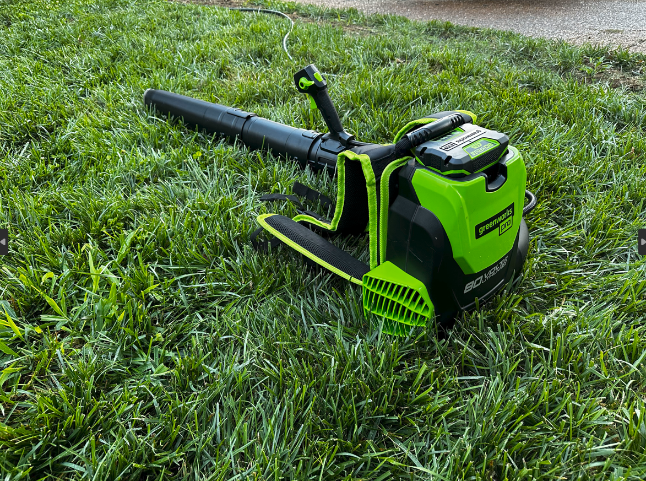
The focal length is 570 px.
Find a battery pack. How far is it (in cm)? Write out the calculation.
Position in the image: (463, 150)
Edges: (417, 159), (508, 142)
Span in the image = √((508 − 417)² + (159 − 142)²) = 93 px
Physical span ≈ 18.2 cm
Depth = focal length × physical span ÷ span in the image = 570 × 18.2 ÷ 93 = 111.5 cm
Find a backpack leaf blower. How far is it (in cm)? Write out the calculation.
Position in the image: (392, 200)
Edges: (146, 90), (521, 261)
Span in the image = √((521 − 146)² + (261 − 90)²) = 412 px
Physical span ≈ 87.4 cm
Depth = focal length × physical span ÷ span in the image = 570 × 87.4 ÷ 412 = 120.9 cm
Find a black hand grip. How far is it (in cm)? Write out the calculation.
Position in the image: (435, 129)
Edges: (409, 140), (463, 117)
Span in the image = √((463 − 409)² + (140 − 117)²) = 59 px
Physical span ≈ 12.2 cm
Depth = focal length × physical span ÷ span in the image = 570 × 12.2 ÷ 59 = 117.9 cm
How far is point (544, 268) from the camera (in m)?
1.51
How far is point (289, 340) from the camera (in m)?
1.29
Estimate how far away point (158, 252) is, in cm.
156.1
